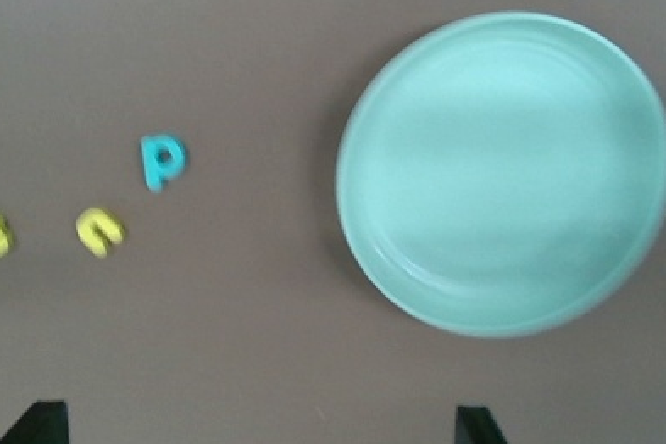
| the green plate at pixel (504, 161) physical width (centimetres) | 20 |
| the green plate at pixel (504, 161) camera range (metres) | 0.40 |
